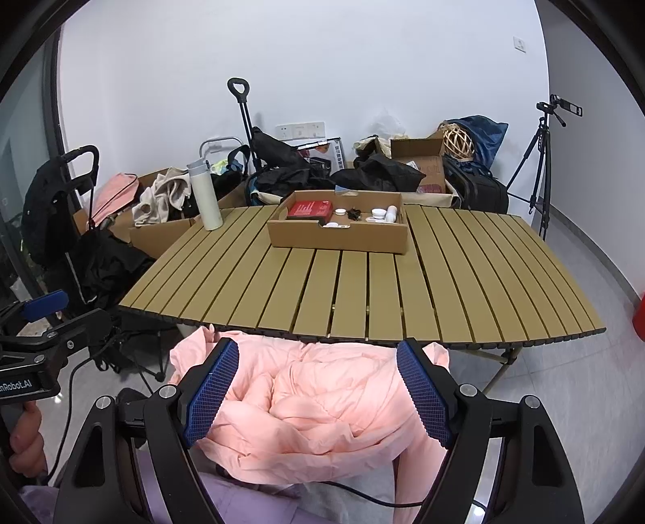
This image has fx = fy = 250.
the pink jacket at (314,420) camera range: 0.21 m
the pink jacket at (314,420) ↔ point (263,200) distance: 0.79 m
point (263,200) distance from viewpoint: 0.87 m
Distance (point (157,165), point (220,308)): 1.33 m
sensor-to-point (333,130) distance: 1.06 m
